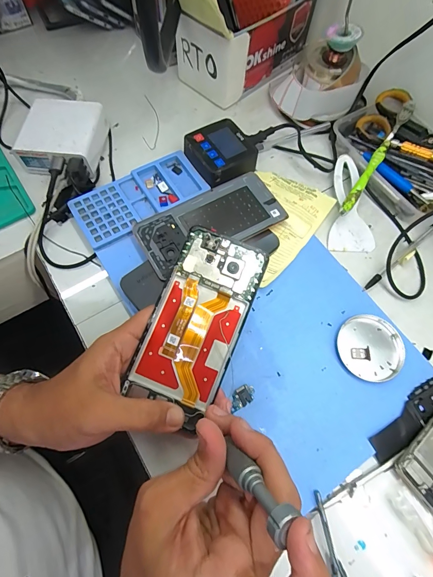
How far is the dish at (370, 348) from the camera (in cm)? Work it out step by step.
Edge pixels: (336, 349), (405, 349)
Real size across the line of sight: about 6.9 cm
Size in pixels = 405 - 336 = 69 px
Focal length: about 320 px
Depth = focal length * real size / size in pixels = 320 * 6.9 / 69 = 32.0 cm
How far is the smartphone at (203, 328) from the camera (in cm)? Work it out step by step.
Edge pixels: (259, 250), (183, 429)
Real size across the line of sight: about 16.5 cm
Size in pixels = sqrt((259 - 183)^2 + (429 - 250)^2) = 194 px
Depth = focal length * real size / size in pixels = 320 * 16.5 / 194 = 27.2 cm
